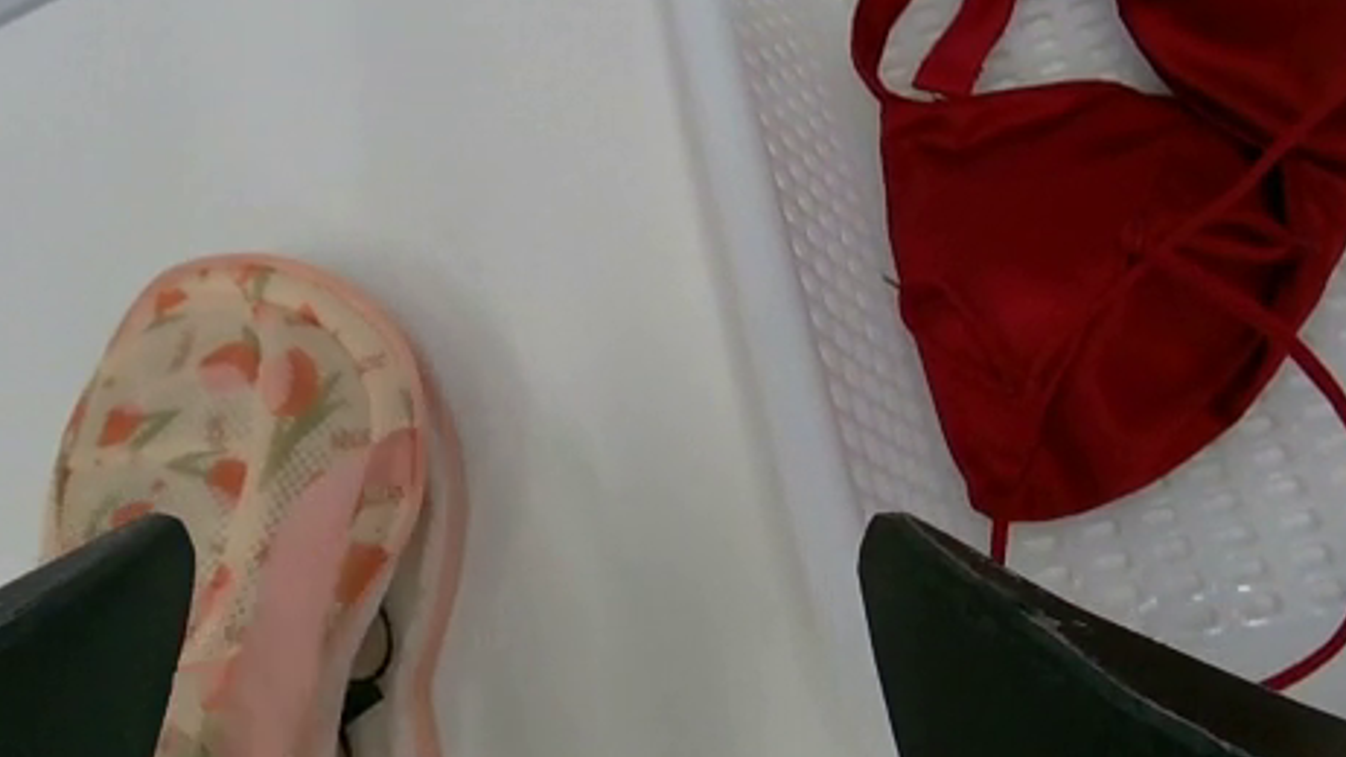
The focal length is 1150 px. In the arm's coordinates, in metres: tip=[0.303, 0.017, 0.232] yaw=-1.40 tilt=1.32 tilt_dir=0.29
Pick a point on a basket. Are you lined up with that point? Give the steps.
Basket: pixel (767, 254)
Where the gripper would land, going straight down: (829, 733)
Error right in the image ≈ 0.014 m (measured in the arm's xy plane; from this camera angle, the point appears left of the landing spot)
Error up in the image ≈ 0.101 m
Image right, in the arm's axes = (cos(yaw), sin(yaw)) = (cos(-1.40), sin(-1.40)) = (0.170, -0.985)
Image up, in the arm's axes = (-sin(yaw), cos(yaw)) = (0.985, 0.170)
Move = error right × image right + error up × image up = 0.014 × (0.170, -0.985) + 0.101 × (0.985, 0.170) = (0.102, 0.003) m
New position = tip + move = (0.303, 0.017) + (0.102, 0.003) = (0.405, 0.020) m
Distance to move = √(0.102² + 0.003²) = 0.102 m
Lined up (within 0.02 m)? 0.102 ≥ 0.02, so no
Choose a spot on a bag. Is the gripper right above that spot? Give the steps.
Bag: pixel (249, 458)
Where the gripper would land, going straight down: (829, 733)
Error right in the image ≈ -0.177 m
Error up in the image ≈ 0.092 m
Image right, in the arm's axes = (cos(yaw), sin(yaw)) = (cos(-1.40), sin(-1.40)) = (0.170, -0.985)
Image up, in the arm's axes = (-sin(yaw), cos(yaw)) = (0.985, 0.170)
Move = error right × image right + error up × image up = -0.177 × (0.170, -0.985) + 0.092 × (0.985, 0.170) = (0.061, 0.190) m
New position = tip + move = (0.303, 0.017) + (0.061, 0.190) = (0.364, 0.207) m
Distance to move = √(0.061² + 0.190²) = 0.200 m
Lined up (within 0.02 m)? 0.200 ≥ 0.02, so no
